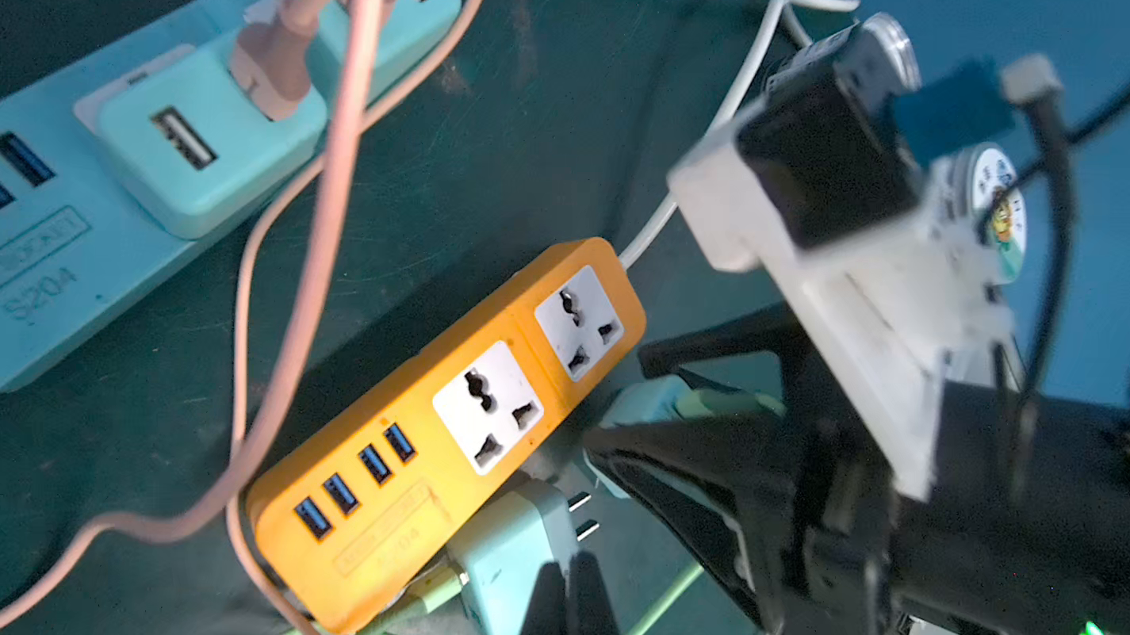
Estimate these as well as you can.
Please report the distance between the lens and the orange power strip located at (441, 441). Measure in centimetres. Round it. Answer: 18 centimetres
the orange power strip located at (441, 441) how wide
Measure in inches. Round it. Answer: 2 inches
